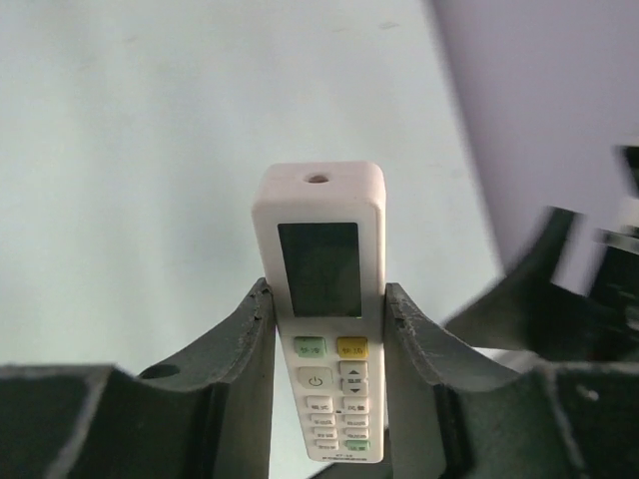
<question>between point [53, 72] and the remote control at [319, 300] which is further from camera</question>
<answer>point [53, 72]</answer>
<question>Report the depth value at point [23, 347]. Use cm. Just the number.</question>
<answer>31.1</answer>
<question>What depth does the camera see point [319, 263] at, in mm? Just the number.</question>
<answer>124</answer>
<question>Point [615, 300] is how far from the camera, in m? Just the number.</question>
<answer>0.246</answer>
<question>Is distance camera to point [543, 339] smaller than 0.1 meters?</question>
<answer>No</answer>
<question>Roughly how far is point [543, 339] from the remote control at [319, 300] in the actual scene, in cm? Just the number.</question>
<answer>21.3</answer>
